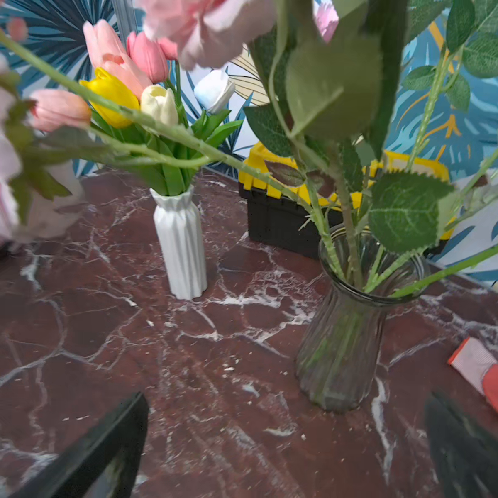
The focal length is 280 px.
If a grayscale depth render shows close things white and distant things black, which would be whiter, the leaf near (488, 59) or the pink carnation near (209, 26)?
the pink carnation

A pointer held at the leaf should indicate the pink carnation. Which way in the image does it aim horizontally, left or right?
left

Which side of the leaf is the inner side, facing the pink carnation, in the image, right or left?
left

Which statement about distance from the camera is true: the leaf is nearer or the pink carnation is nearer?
the pink carnation is nearer

